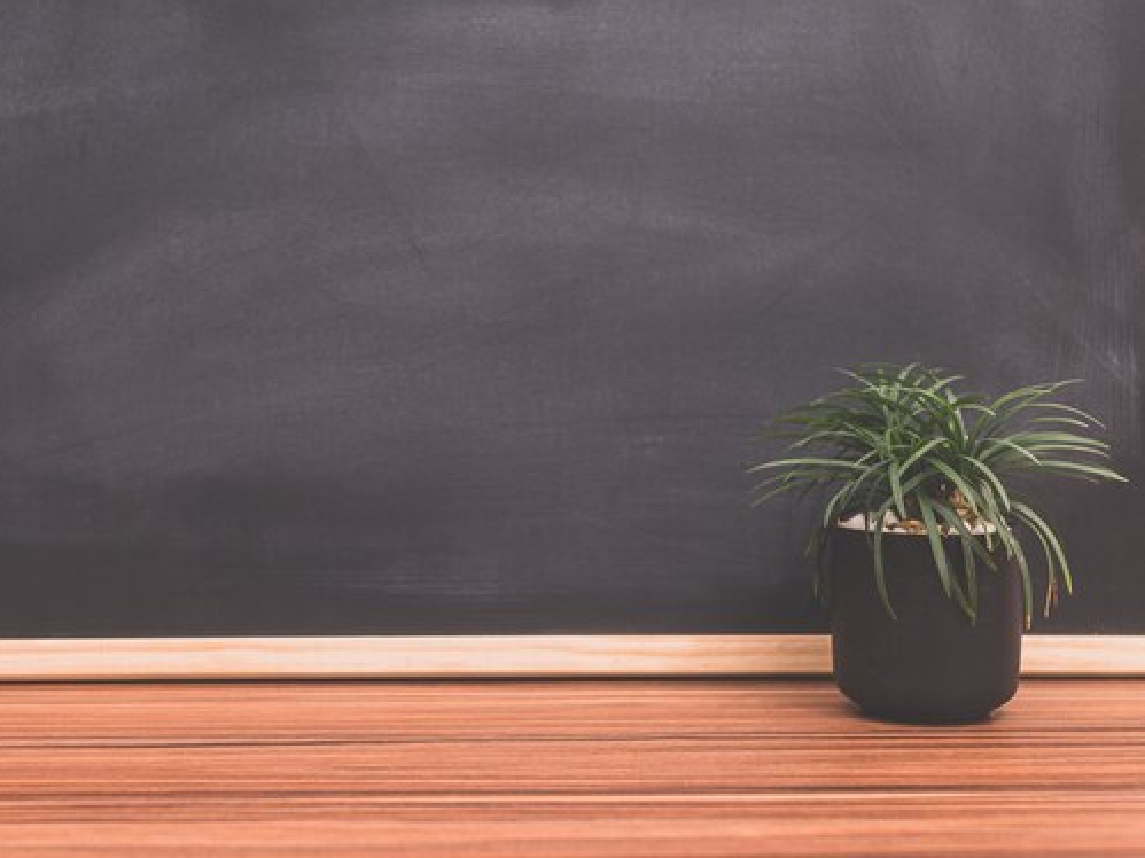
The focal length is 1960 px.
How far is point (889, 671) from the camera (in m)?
0.922
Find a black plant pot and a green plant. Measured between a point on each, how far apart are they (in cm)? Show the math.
Black plant pot: at (921, 634), depth ≈ 91.6 cm
Green plant: at (935, 471), depth ≈ 92.2 cm
Offset in the image plane ≈ 7.6 cm
Depth offset = 92.2 - 91.6 = 0.6 cm
Total distance = √(offset in the image plane² + depth offset²) = √(7.6² + 0.6²) = 7.6 cm
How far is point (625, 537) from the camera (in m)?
1.015
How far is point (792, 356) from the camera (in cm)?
101.8
